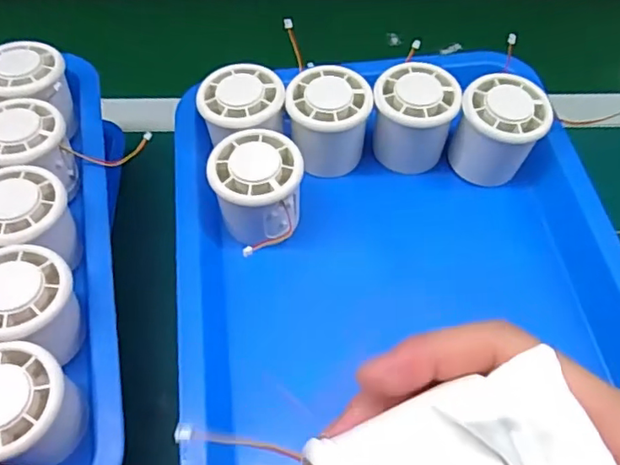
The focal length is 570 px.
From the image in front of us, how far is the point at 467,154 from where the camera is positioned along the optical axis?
386 mm

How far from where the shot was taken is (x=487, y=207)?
0.396 meters

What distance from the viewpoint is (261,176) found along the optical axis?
0.337 metres

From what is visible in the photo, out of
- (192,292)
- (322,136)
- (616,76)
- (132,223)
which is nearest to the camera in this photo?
(192,292)

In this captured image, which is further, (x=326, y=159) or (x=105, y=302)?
(x=326, y=159)

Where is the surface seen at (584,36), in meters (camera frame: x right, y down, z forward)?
(0.548, -0.390, 1.135)

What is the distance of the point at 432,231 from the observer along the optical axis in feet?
1.327

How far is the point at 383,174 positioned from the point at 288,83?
9.7 cm

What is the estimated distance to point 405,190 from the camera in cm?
41.5

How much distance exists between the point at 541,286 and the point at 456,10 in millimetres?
978

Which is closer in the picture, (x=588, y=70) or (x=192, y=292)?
(x=192, y=292)

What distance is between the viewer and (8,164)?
347 mm

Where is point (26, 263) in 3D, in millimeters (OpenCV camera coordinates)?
(-155, 17, 311)

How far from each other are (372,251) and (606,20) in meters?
0.974

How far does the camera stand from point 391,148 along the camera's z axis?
0.390 metres

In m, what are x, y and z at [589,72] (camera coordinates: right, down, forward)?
(0.561, -0.322, 1.143)

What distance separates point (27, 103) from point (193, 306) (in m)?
0.182

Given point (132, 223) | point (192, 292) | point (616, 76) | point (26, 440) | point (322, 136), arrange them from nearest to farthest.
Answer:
point (26, 440)
point (192, 292)
point (322, 136)
point (132, 223)
point (616, 76)

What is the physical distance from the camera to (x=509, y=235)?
384 millimetres

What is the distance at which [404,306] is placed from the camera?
388 millimetres

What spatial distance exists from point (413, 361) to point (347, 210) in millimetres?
247

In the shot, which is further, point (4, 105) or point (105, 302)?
point (4, 105)

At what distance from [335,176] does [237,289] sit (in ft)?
0.362
